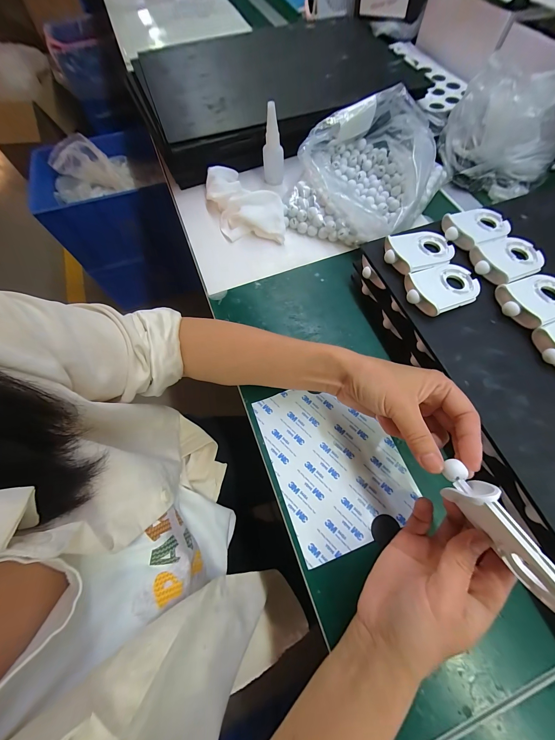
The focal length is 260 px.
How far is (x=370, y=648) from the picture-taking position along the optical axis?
0.19 meters

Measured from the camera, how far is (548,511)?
0.718 feet

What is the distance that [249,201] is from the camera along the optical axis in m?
0.41

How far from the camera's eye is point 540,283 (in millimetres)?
303

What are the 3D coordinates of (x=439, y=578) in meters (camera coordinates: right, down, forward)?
(0.112, 0.144, 0.181)

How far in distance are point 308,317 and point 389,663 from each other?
336mm

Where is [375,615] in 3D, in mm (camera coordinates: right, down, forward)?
(74, 186, 197)

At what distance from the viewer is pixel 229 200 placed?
16.06 inches

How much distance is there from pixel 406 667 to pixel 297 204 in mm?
526

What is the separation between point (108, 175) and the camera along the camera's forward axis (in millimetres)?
977

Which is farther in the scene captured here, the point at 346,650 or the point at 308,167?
the point at 308,167

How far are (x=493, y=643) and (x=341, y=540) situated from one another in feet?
0.50

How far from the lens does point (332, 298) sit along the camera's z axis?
14.93 inches

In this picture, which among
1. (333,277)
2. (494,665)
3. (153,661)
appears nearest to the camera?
(153,661)

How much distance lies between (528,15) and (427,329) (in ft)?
2.55

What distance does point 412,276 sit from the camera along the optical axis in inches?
11.87

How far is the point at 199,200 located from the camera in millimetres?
463

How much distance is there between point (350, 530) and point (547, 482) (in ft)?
0.58

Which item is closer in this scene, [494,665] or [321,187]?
[494,665]

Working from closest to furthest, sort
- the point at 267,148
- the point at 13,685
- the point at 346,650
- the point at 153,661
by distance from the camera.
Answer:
the point at 13,685 → the point at 153,661 → the point at 346,650 → the point at 267,148

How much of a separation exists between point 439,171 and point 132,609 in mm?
718

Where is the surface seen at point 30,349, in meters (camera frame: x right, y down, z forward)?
(-0.164, -0.014, 0.173)

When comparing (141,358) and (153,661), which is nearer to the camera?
(153,661)
